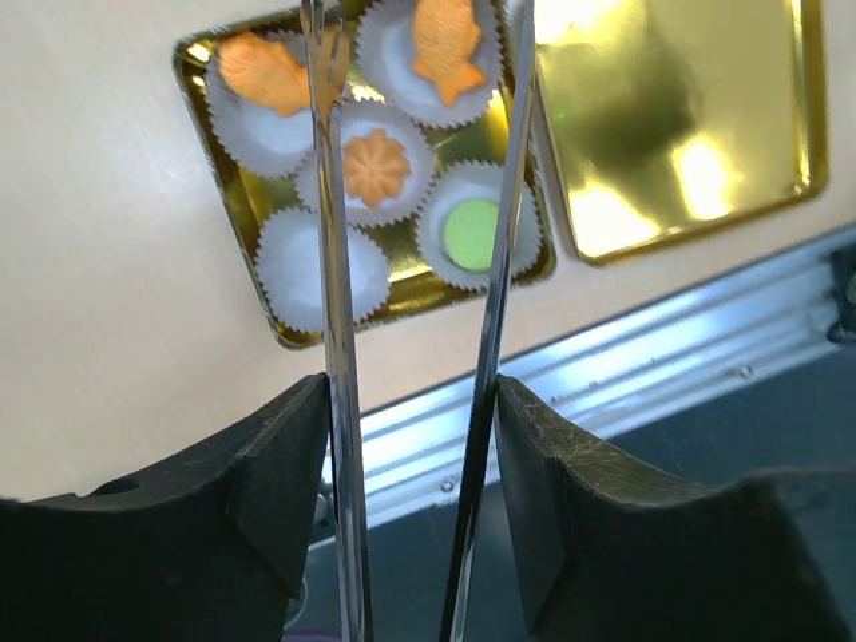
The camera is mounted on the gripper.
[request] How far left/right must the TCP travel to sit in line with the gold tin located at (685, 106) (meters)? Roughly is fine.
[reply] Looks like 0.17 m right.
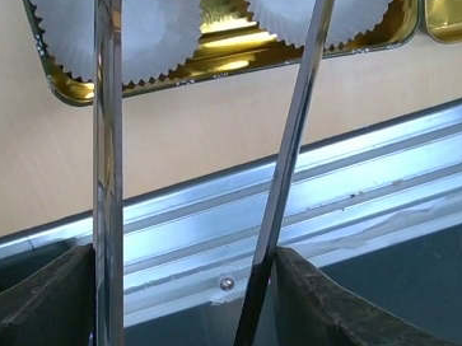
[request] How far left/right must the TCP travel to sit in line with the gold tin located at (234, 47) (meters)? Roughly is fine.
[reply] Looks like 0.02 m right.
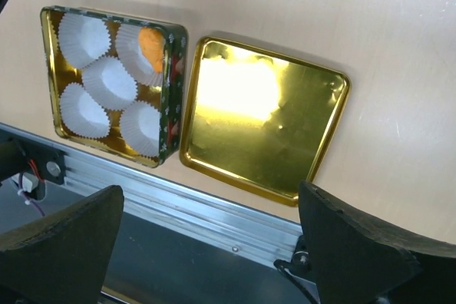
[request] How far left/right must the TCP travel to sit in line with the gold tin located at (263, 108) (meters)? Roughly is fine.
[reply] Looks like 0.06 m right.
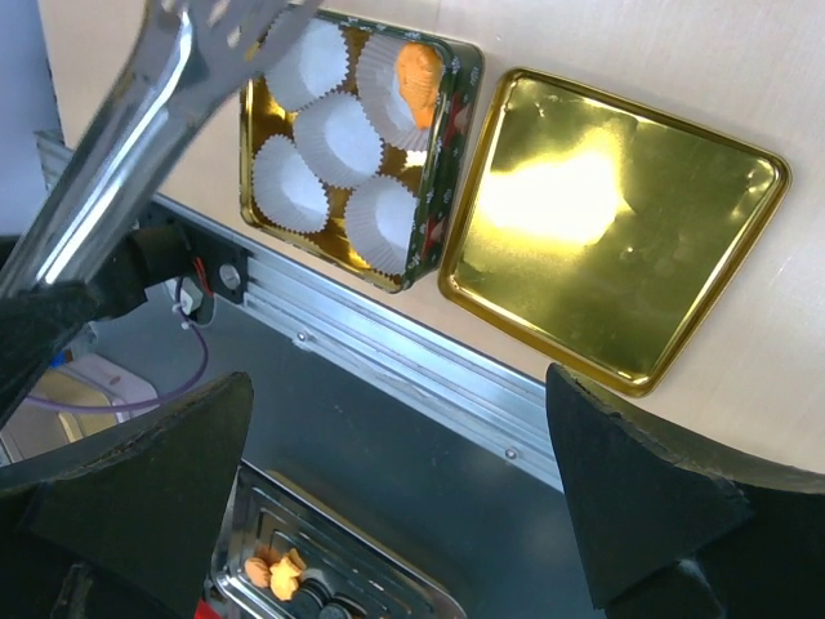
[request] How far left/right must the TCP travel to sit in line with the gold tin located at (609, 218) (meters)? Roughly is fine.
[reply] Looks like 0.13 m right.
